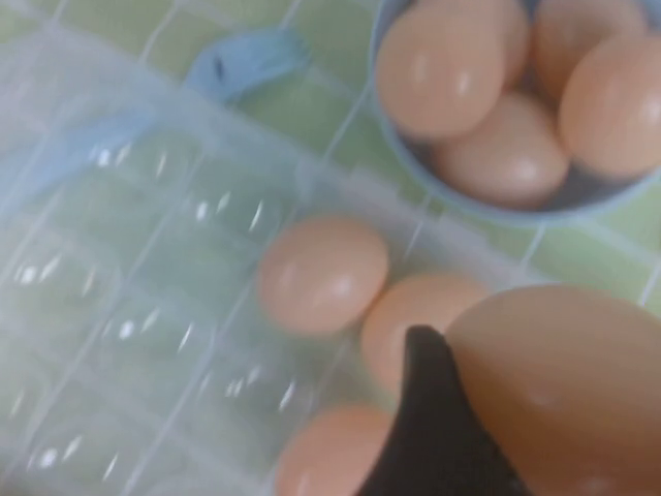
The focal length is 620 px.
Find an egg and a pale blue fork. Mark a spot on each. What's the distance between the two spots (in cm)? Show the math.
Egg: pixel (510, 164), depth ≈ 22.9 cm
Pale blue fork: pixel (246, 61), depth ≈ 27.1 cm
Difference in the image plane ≈ 11.4 cm
Depth difference = 27.1 − 22.9 = 4.2 cm
Straight-line distance = √(difference in the image plane² + depth difference²) = √(11.4² + 4.2²) = 12.1 cm
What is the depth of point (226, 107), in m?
0.274
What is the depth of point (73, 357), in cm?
26.9
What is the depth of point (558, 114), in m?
0.233
